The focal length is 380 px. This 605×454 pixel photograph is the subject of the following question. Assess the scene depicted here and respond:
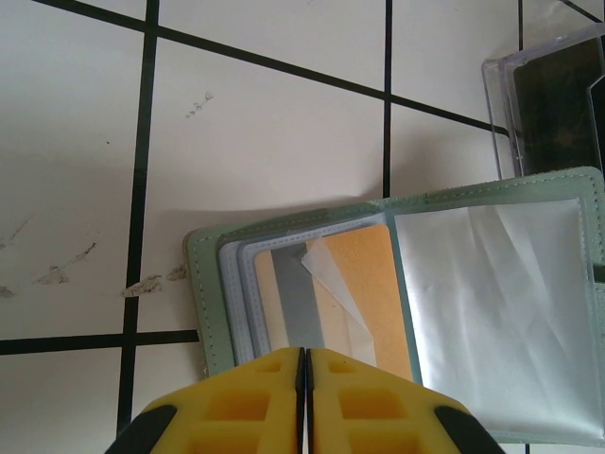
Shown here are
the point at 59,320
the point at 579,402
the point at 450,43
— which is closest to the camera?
the point at 59,320

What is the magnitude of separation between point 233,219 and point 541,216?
103mm

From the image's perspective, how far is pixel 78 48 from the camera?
0.367ft

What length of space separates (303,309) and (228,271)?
0.094ft

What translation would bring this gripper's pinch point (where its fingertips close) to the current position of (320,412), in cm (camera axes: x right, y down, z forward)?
(0.2, -0.3, -3.1)

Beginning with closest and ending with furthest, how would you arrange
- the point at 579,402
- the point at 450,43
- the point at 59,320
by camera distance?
the point at 59,320 < the point at 579,402 < the point at 450,43

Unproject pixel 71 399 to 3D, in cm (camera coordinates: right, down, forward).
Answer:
(-6.6, 4.9, 10.6)

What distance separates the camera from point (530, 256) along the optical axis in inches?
4.84

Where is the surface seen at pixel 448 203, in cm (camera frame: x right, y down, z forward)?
(5.3, -0.9, 13.4)

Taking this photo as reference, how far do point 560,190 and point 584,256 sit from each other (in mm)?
23

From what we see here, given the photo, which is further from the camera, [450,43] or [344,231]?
[450,43]

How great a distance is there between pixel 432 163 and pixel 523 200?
0.057 meters

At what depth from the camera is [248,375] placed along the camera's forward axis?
0.076m

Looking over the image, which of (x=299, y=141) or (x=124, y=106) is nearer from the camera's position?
(x=124, y=106)

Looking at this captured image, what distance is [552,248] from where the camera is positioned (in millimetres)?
121

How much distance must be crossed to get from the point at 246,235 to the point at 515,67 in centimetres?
19.4

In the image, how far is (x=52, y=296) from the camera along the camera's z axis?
4.14 inches

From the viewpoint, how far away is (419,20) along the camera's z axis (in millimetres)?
180

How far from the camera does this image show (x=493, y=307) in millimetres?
134

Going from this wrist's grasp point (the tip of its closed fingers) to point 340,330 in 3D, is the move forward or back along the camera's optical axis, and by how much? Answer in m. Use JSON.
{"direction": "forward", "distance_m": 0.038}

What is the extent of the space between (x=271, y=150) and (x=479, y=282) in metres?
0.090

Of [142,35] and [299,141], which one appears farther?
[299,141]

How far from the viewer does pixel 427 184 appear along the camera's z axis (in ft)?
0.577

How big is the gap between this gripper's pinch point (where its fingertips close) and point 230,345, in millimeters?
35

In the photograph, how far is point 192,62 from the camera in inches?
5.02

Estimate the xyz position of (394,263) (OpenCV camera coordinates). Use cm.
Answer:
(3.6, 1.3, 14.3)

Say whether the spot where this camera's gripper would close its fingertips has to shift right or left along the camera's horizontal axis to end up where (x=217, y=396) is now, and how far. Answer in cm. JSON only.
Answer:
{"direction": "left", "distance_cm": 1.7}
